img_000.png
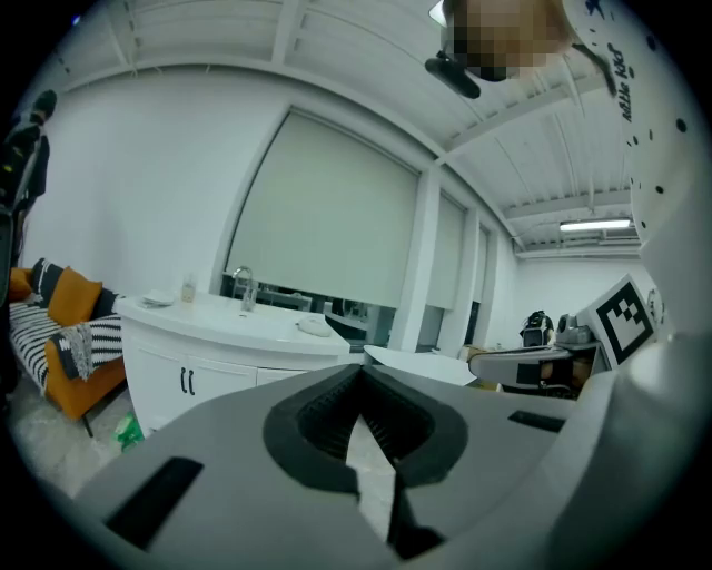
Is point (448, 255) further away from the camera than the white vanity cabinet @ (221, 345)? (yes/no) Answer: yes
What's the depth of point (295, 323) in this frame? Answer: about 3 feet
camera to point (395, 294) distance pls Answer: about 6 feet
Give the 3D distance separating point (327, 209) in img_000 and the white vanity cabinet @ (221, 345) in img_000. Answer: about 4 feet
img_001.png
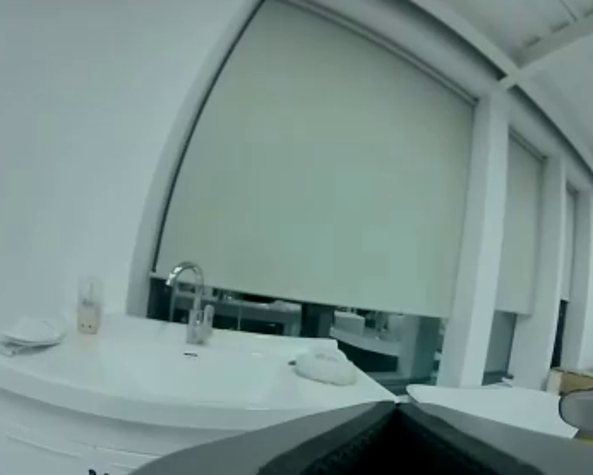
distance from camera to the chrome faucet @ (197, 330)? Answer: about 3 feet
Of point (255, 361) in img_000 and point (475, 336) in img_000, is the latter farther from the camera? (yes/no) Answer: yes
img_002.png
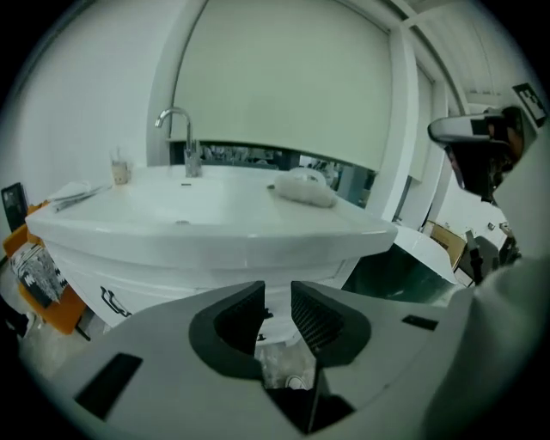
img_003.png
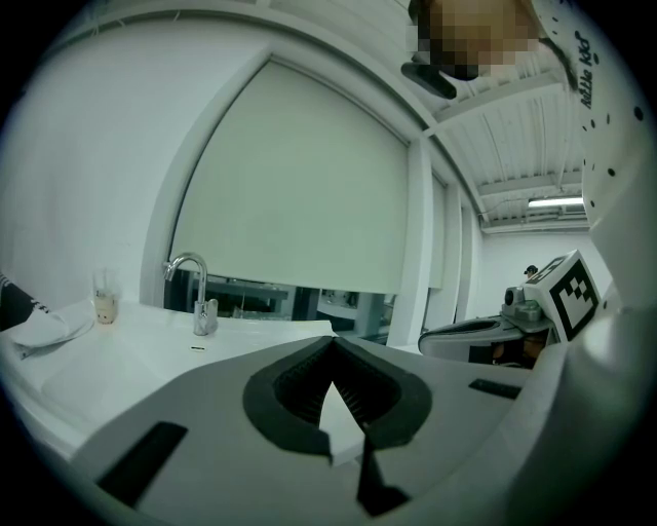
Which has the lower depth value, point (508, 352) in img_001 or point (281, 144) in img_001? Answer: point (281, 144) in img_001
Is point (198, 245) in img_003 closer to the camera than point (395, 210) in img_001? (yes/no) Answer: yes
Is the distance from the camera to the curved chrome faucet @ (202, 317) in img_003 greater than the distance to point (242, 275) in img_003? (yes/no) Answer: no
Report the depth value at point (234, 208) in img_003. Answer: about 2 feet
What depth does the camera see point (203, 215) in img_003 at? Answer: about 2 feet
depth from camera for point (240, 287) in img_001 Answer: about 4 feet
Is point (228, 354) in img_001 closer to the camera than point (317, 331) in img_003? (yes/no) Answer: no
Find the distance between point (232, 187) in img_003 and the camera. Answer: about 2 feet
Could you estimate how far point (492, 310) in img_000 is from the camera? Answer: about 9 feet
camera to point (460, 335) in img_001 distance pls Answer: about 4 feet
